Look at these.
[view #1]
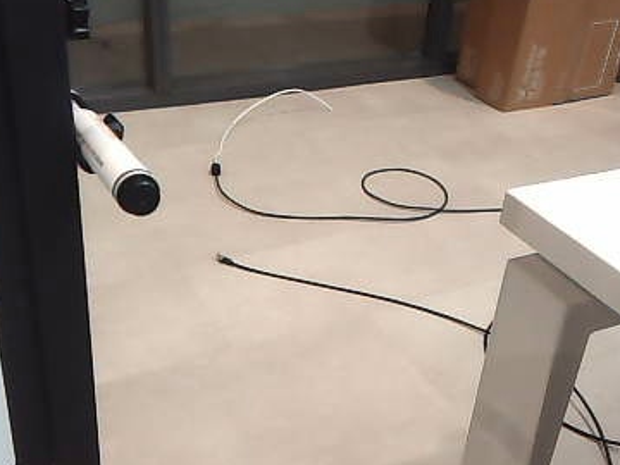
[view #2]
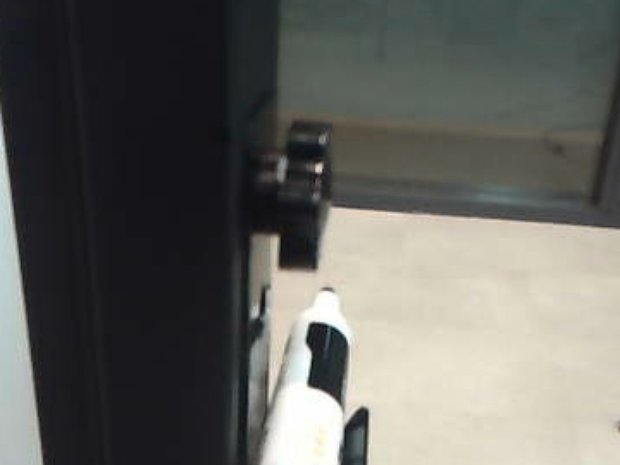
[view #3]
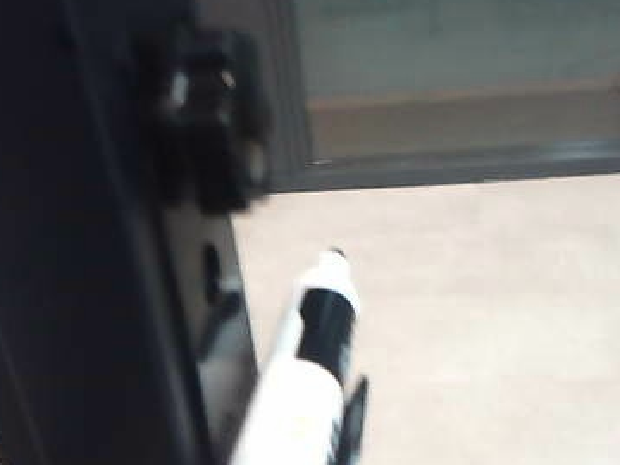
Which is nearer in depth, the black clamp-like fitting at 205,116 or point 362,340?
black clamp-like fitting at 205,116
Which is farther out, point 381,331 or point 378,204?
point 378,204
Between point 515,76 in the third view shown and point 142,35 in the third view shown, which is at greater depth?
point 515,76 in the third view shown
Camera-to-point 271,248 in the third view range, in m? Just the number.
1.98
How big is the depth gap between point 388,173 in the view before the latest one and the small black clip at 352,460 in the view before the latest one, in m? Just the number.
2.09
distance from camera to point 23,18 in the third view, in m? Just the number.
0.08
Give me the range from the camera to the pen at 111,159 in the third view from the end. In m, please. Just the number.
0.28
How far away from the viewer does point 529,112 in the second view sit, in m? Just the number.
2.13
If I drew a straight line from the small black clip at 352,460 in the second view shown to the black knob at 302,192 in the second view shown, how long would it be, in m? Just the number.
0.05
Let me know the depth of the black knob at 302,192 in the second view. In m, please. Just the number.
0.11
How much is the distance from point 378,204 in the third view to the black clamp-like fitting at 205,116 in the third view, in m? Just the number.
2.06
